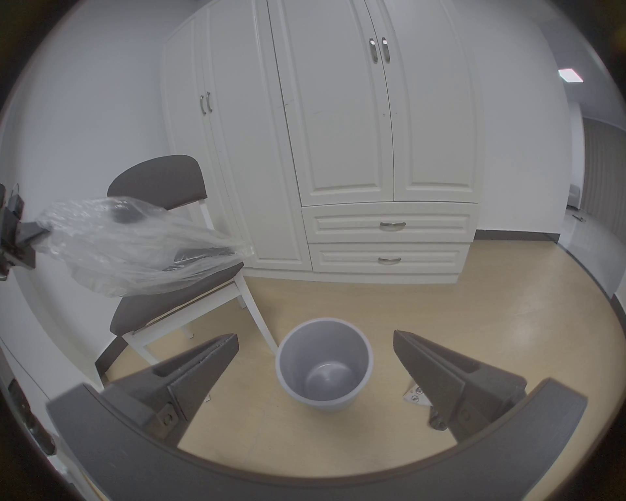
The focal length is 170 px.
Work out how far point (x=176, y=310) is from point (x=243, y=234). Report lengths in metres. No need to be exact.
Approximately 0.65 m

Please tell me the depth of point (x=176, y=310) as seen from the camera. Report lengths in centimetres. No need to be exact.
Approximately 33 cm

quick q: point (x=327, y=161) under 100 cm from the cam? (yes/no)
Yes

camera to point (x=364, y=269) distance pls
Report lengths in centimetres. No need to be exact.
Approximately 85 cm

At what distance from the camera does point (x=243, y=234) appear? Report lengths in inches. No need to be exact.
Approximately 36 in

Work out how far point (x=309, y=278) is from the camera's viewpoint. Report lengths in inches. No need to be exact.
Approximately 39 in

